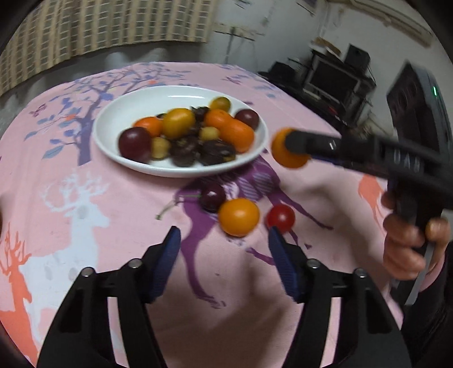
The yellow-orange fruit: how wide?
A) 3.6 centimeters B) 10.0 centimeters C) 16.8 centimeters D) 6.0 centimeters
A) 3.6 centimeters
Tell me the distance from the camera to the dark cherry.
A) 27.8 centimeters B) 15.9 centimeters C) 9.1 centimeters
B) 15.9 centimeters
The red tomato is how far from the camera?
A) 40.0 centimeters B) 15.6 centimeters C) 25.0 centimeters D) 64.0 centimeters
B) 15.6 centimeters
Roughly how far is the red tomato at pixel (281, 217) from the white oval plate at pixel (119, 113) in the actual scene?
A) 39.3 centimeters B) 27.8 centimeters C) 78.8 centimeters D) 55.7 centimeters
B) 27.8 centimeters
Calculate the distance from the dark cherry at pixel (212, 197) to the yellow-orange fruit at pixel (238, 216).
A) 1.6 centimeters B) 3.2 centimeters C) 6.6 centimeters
B) 3.2 centimeters
